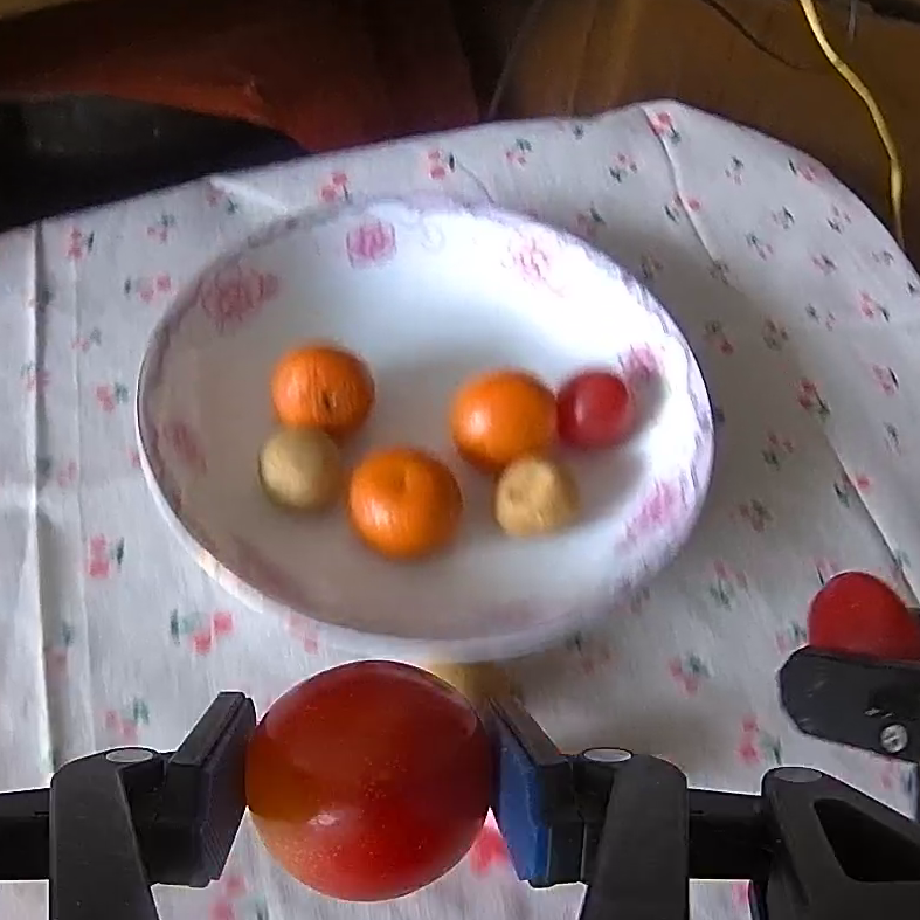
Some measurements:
Question: Would you say the red tomato near column 373, row 761 is wider than 2 cm?
Answer: Yes

Question: What's the distance from my viewpoint to the red tomato near column 373, row 761?
Answer: 12.4 cm

Question: What's the distance to the white floral plate near column 437, row 292 from the camera position?
Answer: 32.5 cm

